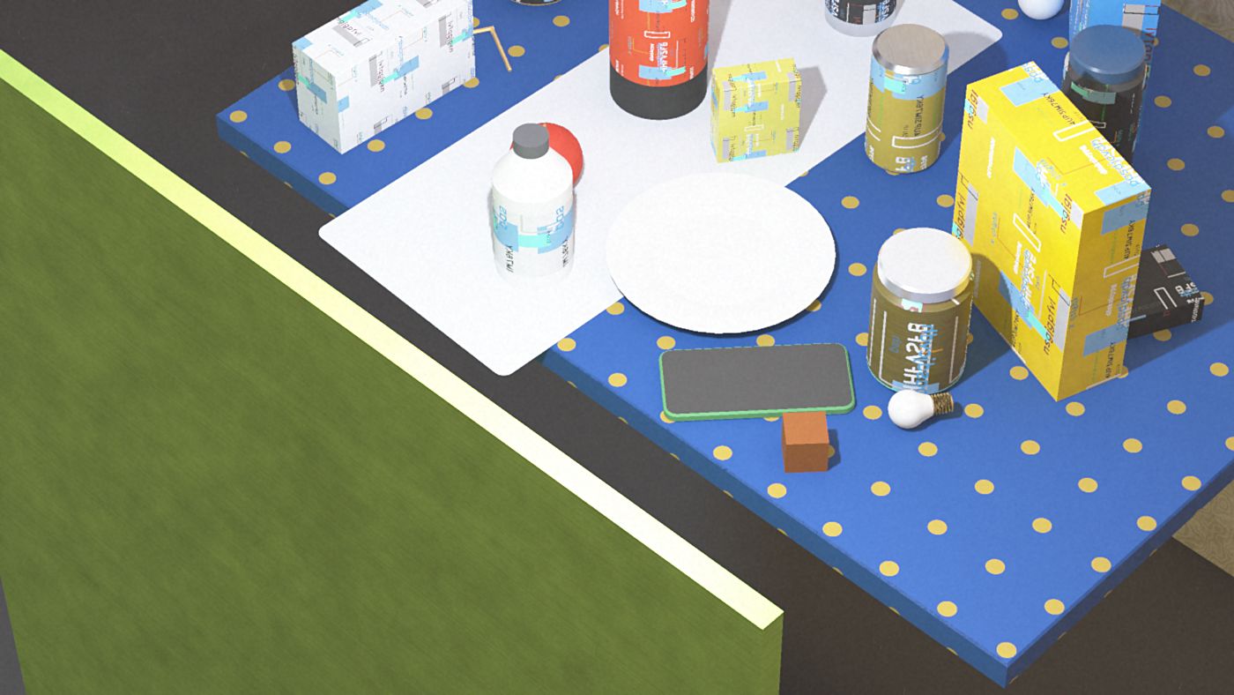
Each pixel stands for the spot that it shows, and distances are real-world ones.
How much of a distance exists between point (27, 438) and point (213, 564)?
0.815 feet

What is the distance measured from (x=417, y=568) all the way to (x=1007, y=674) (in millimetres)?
461

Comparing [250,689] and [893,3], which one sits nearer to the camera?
[250,689]

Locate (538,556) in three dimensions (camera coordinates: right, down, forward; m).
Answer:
(-0.054, 0.144, 2.204)

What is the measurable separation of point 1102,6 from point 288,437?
82.2 cm

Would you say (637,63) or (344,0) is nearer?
(637,63)

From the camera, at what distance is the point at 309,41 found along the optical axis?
279.4 centimetres

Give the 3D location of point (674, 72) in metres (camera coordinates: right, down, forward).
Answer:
(0.051, -0.241, 2.821)

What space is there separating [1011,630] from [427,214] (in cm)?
65.4

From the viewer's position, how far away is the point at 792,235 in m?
2.743

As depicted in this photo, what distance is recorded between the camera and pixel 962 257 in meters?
2.564

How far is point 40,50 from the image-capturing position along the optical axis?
13.120 ft

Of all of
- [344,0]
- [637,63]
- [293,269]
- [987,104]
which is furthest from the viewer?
[344,0]

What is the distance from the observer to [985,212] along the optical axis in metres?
2.619

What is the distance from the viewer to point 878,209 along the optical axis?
2.779m

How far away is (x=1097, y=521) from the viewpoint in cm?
253.1

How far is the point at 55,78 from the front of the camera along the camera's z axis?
13.003 feet
